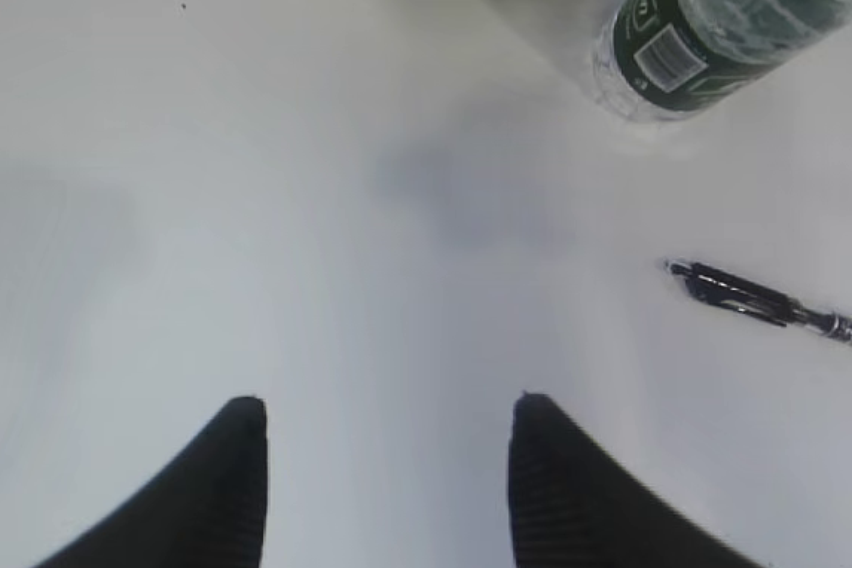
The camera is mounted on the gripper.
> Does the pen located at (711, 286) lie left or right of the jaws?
For the pen located at (711, 286), it's right.
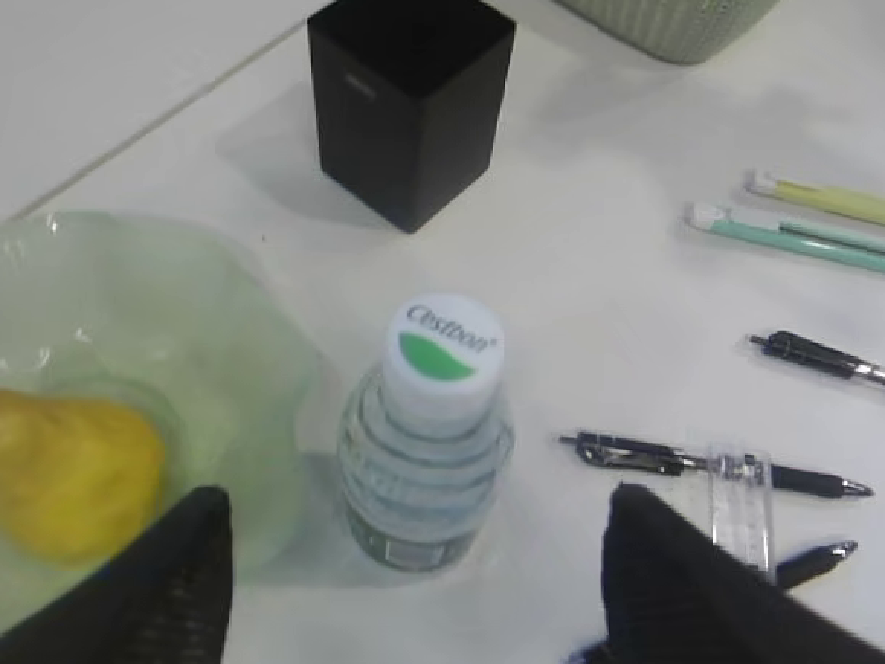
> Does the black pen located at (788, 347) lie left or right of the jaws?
For the black pen located at (788, 347), it's right.
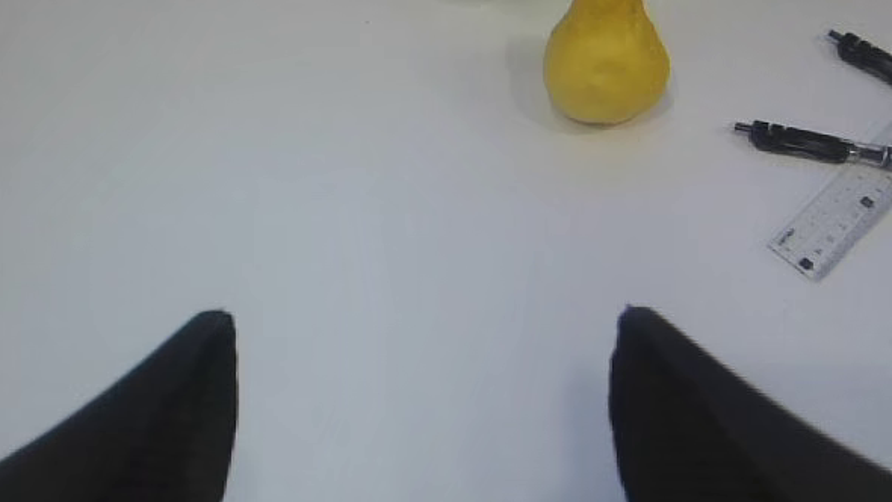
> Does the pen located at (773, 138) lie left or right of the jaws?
For the pen located at (773, 138), it's right.
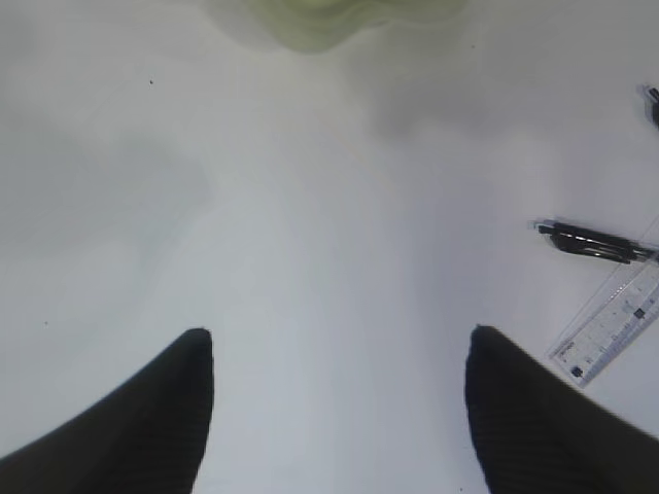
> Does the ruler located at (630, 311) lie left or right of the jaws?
For the ruler located at (630, 311), it's right.
